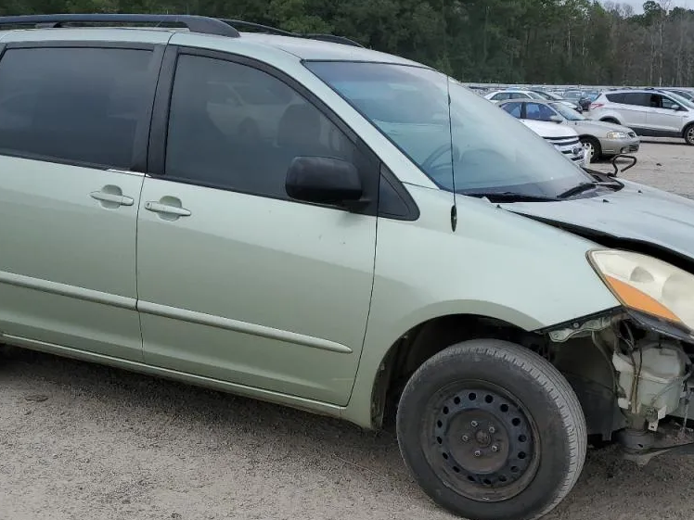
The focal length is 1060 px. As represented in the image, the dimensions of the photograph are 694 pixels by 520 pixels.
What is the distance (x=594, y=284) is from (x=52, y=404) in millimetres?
2960

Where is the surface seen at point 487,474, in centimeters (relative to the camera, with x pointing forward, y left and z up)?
(403, -54, -82)

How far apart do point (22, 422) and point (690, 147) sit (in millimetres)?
29764

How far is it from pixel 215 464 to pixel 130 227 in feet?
3.70

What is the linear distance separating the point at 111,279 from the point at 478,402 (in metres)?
1.82

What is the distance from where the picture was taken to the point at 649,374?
3.90 m

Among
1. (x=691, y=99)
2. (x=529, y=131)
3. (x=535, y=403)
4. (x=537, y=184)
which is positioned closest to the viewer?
(x=535, y=403)

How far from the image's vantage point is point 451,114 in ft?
16.0

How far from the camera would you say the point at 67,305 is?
4991mm

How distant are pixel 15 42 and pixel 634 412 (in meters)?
3.54

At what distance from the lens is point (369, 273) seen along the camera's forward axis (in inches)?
164

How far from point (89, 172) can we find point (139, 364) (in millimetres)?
922

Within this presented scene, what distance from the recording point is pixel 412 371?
446 centimetres

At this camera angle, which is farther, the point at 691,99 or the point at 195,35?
the point at 691,99

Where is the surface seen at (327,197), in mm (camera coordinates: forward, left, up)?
(4130, 75, 242)

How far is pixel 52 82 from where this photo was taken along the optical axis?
203 inches

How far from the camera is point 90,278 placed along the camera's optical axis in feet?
16.0

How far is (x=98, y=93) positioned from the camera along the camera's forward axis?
500 cm

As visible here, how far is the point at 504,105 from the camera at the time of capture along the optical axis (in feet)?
76.1

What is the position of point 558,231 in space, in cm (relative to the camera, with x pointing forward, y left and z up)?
(401, -80, 11)

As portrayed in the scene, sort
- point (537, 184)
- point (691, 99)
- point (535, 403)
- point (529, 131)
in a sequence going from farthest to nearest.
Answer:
1. point (691, 99)
2. point (529, 131)
3. point (537, 184)
4. point (535, 403)

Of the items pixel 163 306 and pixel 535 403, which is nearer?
pixel 535 403

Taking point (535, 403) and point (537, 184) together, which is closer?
point (535, 403)
